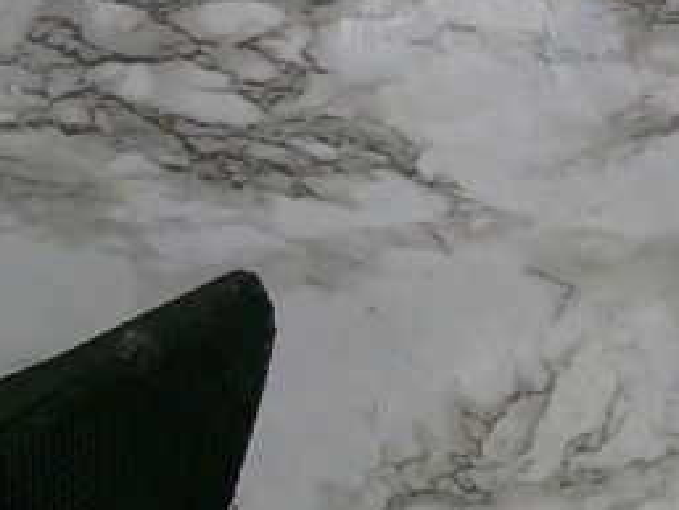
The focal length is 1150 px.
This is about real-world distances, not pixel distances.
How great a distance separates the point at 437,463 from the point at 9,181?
5.24 inches

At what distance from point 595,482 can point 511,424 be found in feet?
0.117

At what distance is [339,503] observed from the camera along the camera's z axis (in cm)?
32.5

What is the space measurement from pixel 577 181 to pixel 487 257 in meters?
0.036

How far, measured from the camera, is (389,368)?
0.325 metres

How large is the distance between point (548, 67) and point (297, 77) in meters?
0.074

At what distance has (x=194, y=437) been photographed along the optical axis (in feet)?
0.440

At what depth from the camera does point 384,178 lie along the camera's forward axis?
32.0 cm

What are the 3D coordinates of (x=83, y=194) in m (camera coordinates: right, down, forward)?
(-0.059, -0.015, 0.299)

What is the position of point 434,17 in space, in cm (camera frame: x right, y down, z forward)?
(2.6, -6.6, 32.0)

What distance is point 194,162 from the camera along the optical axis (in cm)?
30.5

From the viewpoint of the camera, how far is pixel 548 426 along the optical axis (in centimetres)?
34.2

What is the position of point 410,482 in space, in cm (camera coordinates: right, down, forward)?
(2.1, 6.3, 33.1)

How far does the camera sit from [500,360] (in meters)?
0.336

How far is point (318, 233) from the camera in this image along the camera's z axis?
0.316m

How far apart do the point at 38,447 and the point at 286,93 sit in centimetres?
21.5

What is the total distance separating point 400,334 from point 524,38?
9.1cm

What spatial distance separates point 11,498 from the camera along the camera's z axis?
0.100 m
